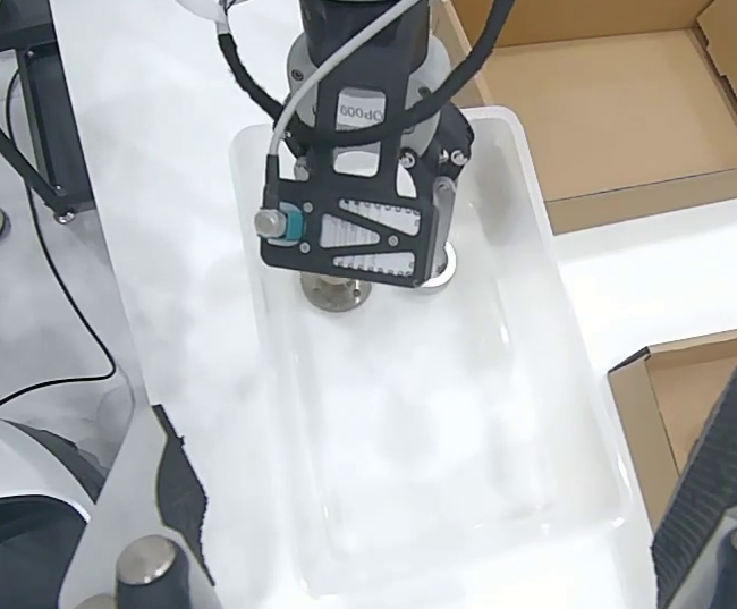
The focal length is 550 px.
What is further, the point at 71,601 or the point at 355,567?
the point at 355,567

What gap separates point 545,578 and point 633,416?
0.447ft

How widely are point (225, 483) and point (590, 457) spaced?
9.90 inches

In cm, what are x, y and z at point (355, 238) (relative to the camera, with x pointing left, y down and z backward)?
(0.6, -2.4, -22.3)

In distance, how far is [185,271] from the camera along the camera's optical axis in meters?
0.44

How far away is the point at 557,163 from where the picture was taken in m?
0.48

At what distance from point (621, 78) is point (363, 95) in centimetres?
41.3

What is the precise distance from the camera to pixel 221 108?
0.49 m

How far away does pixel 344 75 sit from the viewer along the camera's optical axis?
225mm

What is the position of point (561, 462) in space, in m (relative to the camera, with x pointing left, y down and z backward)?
(-0.141, 0.121, -0.385)

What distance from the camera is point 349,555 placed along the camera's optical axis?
37.7 centimetres

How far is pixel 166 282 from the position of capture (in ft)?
1.45

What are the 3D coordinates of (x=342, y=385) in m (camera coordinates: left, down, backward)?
(0.020, 0.064, -0.415)

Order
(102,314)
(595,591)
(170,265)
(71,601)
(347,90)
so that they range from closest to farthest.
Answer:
(71,601), (347,90), (595,591), (170,265), (102,314)

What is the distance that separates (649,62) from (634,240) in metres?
0.21

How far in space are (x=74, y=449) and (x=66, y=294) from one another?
312 millimetres

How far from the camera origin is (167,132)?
1.577 ft

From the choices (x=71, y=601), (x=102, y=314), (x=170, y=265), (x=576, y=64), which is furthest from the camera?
(x=102, y=314)

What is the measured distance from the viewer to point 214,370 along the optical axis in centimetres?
41.9

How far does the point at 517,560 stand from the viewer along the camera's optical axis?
37.2 cm

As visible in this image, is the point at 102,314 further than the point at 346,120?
Yes

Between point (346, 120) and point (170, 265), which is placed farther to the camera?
point (170, 265)

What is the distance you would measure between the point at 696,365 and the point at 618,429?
94 millimetres
